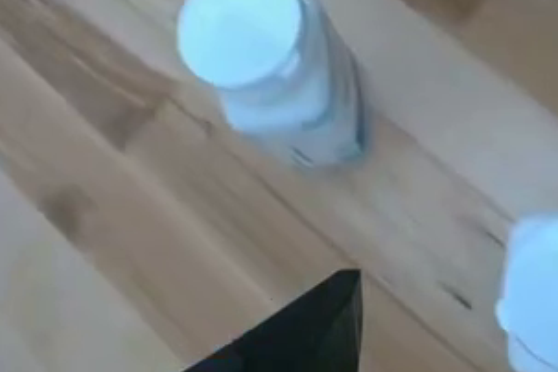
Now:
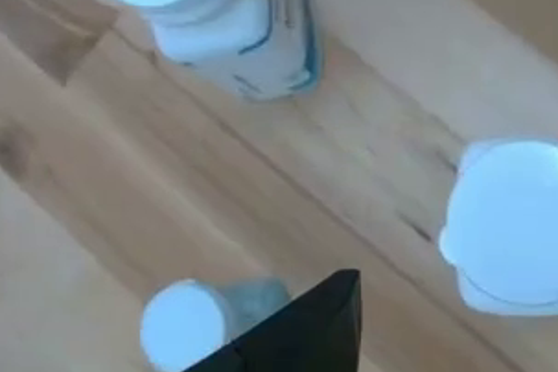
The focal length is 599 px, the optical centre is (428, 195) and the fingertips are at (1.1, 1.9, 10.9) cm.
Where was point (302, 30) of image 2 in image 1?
[355, 106]
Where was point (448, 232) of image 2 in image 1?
[503, 305]
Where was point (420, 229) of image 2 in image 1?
[459, 296]
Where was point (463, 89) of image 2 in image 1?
[504, 165]
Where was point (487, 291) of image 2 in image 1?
[540, 358]
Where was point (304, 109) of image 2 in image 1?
[352, 180]
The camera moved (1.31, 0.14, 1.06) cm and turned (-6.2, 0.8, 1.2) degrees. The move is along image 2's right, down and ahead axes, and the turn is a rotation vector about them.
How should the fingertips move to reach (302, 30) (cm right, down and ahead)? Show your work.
Same point in image 1: (355, 106)
Lens distortion: small
With the camera's turn undone = (355, 106) rotated by (6.2, -0.8, -1.2) degrees = (342, 40)
Shift in x = 342 - 302 = 40 px
Pixels from centre = 342 - 428 = -86 px
Depth = (focal length * move right - pixels from centre * move ahead) / shift = (599 * 1.31 - (-86) * 1.06) / 40 = (784.69 - (-91.16)) / 40 = 875.85 / 40 = 21.9 cm
Right of the camera = (x - centre x) * depth / focal length = (302 - 428) * 21.9 / 599 = -4.6 cm
Down from the camera = (y - centre y) * depth / focal length = (30 - 195) * 21.9 / 599 = -6.0 cm
From the fingertips = (right, down, depth) - fingertips = (-4.6, -6.0, 21.9) - (1.1, 1.9, 10.9) = (-5.7, -7.9, 11.0) cm
Would closing now pinch that exact spot? no
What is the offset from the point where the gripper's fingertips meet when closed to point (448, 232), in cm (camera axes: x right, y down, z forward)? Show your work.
Same point in image 1: (503, 305)
Lens distortion: small
With the camera's turn undone = (503, 305) rotated by (6.2, -0.8, -1.2) degrees = (495, 237)
Shift in x = 495 - 448 = 47 px
Pixels from centre = 495 - 428 = 67 px
Depth = (focal length * move right - pixels from centre * move ahead) / shift = (599 * 1.31 - 67 * 1.06) / 47 = (784.69 - 71.02) / 47 = 713.67 / 47 = 15.2 cm
Right of the camera = (x - centre x) * depth / focal length = (448 - 428) * 15.2 / 599 = 0.5 cm
Down from the camera = (y - centre y) * depth / focal length = (232 - 195) * 15.2 / 599 = 0.9 cm
From the fingertips = (right, down, depth) - fingertips = (0.5, 0.9, 15.2) - (1.1, 1.9, 10.9) = (-0.6, -1.0, 4.3) cm
Would closing now pinch that exact spot? no
